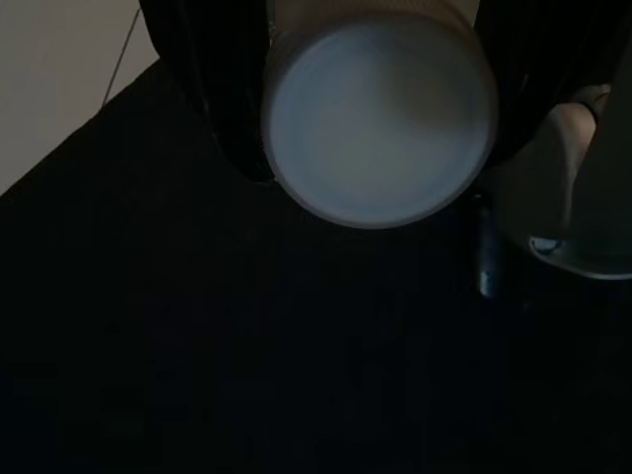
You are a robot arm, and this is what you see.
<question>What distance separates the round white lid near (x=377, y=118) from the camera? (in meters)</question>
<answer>0.079 meters</answer>
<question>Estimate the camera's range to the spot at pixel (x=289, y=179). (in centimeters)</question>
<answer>8.5 centimeters</answer>
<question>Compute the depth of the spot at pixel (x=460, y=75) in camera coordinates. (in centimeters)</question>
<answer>7.5 centimeters</answer>
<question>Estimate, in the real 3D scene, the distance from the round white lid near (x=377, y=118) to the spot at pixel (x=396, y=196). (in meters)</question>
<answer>0.014 meters</answer>
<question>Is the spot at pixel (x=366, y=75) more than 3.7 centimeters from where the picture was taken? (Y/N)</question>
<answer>Y</answer>
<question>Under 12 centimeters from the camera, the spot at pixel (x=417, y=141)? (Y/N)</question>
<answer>Y</answer>
